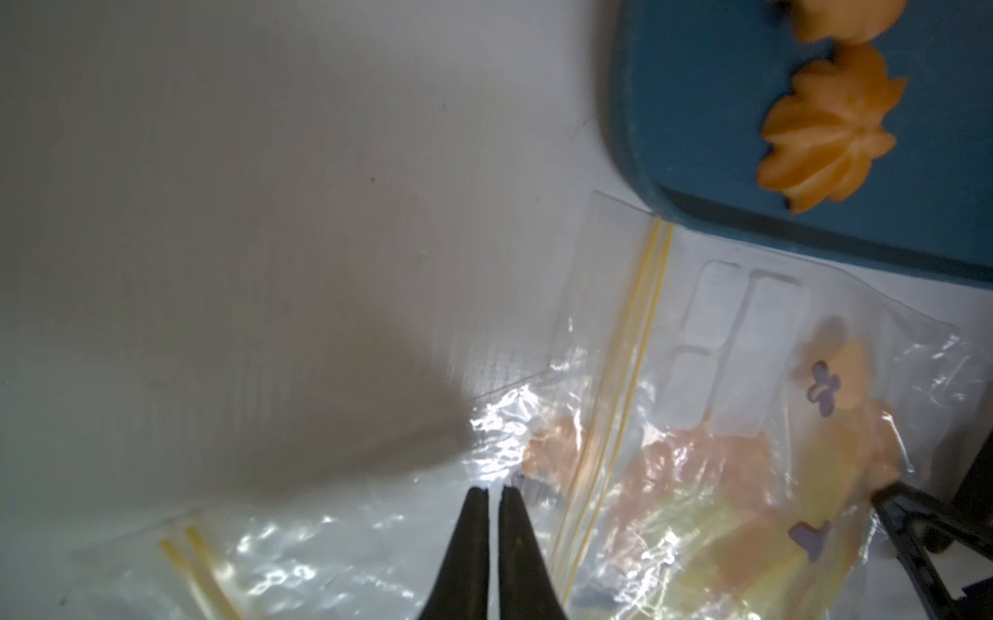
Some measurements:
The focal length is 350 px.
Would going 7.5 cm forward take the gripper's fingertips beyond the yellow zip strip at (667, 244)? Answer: Yes.
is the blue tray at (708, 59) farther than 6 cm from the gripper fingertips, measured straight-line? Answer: Yes.
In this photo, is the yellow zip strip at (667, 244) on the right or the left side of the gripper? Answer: Right.
